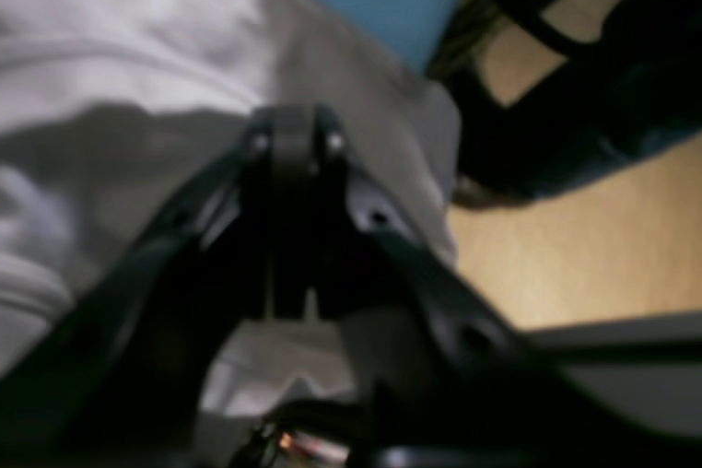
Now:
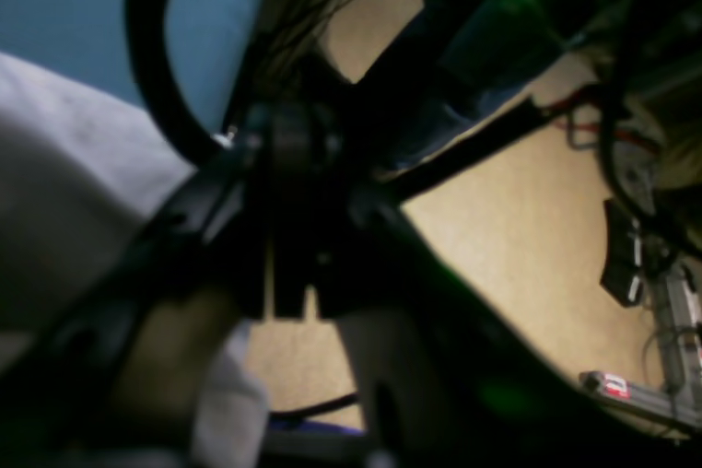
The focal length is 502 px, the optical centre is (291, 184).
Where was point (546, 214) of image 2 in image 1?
[696, 282]
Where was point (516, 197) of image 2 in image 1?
[662, 256]
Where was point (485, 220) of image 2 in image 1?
[621, 272]
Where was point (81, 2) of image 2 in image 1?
out of view
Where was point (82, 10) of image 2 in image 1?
out of view
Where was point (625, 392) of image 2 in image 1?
out of view
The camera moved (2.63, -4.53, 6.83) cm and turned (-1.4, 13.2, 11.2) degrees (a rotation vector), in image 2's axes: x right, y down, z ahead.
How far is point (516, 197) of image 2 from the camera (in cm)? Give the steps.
Match in image 1: (662, 256)
Lens distortion: small
Corrected for the turn = (662, 256) rotated by (1.4, -13.2, -11.2) degrees = (512, 182)
Disparity in y = 182 - 197 = -15 px
Pixels from centre = 182 - 184 = -2 px
Depth = (focal length * move down - pixels from centre * move ahead) / disparity = (502 * (-4.53) - (-2) * 6.83) / (-15) = (-2274.06 - (-13.66)) / (-15) = -2260.4 / (-15) = 150.7 cm
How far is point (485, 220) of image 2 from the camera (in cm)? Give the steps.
Match in image 1: (621, 272)
Lens distortion: small
Corrected for the turn = (621, 272) rotated by (1.4, -13.2, -11.2) degrees = (483, 203)
Disparity in y = 203 - 220 = -17 px
Pixels from centre = 203 - 184 = 19 px
Depth = (focal length * move down - pixels from centre * move ahead) / disparity = (502 * (-4.53) - 19 * 6.83) / (-17) = (-2274.06 - 129.77) / (-17) = -2403.83 / (-17) = 141.4 cm
